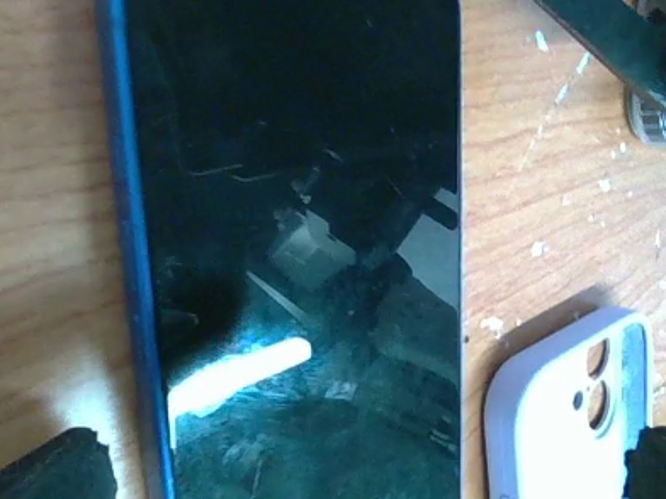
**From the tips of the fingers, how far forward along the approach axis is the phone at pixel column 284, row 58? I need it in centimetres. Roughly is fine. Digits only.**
4

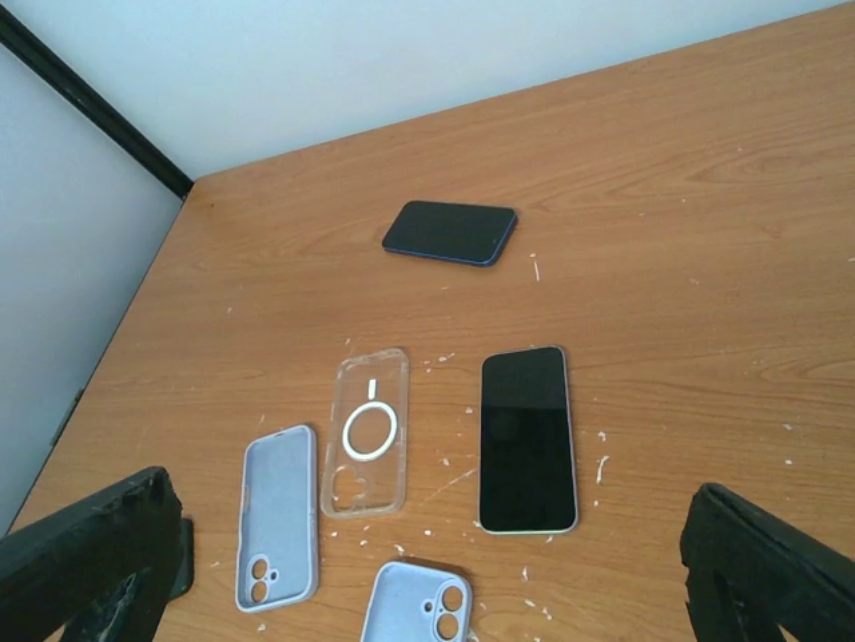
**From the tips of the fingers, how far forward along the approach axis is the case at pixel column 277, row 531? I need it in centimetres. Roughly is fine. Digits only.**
25

